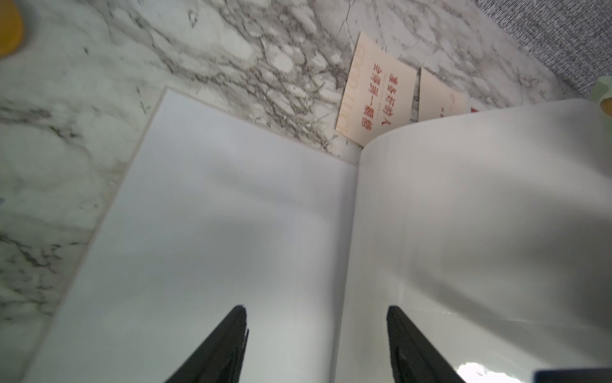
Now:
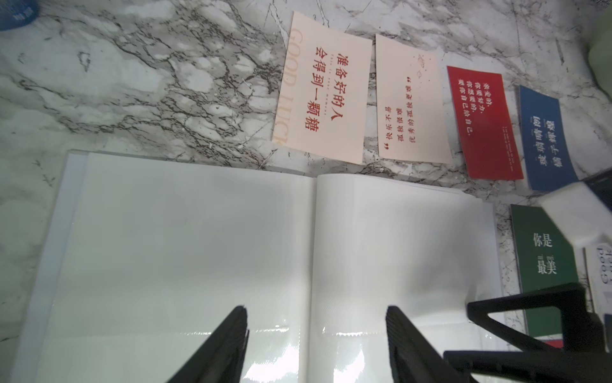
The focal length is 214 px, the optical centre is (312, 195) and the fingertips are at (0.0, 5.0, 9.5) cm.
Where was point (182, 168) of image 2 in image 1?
[256, 131]
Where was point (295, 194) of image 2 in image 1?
[345, 180]
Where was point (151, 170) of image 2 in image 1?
[230, 124]
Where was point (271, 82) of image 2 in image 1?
[339, 80]
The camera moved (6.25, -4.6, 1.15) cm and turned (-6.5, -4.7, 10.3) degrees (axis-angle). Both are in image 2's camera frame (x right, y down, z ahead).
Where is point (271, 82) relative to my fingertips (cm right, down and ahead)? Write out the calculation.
Same point in image 1: (339, 80)
Lens distortion: small
Without the rotation = (339, 80) rotated by (6.5, 4.7, -10.3) degrees = (334, 40)
Shift in x = 334 - 271 = 63 px
Pixels from centre = 334 - 312 = 22 px
Depth = (focal length × move right - pixels from centre × move ahead) / shift = (214 × 6.25 - 22 × 1.15) / 63 = (1337.5 - 25.3) / 63 = 1312.2 / 63 = 20.8 cm
Right of the camera ≈ -4.0 cm
Down from the camera ≈ -10.3 cm
Offset = (right, down, depth) - fingertips = (-4.0, -10.3, 20.8) - (0.0, 5.0, 9.5) = (-4.0, -15.3, 11.3) cm
Would the fingertips close on that exact spot? no
